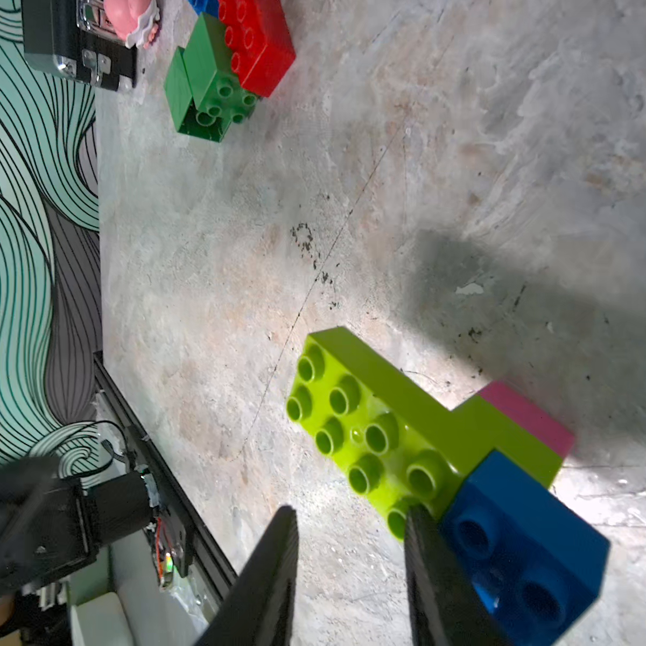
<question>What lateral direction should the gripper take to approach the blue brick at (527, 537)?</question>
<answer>Right</answer>
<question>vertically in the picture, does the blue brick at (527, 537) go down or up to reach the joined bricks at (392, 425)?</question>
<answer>Up</answer>
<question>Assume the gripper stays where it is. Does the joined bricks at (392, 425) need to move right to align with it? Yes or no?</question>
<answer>No</answer>
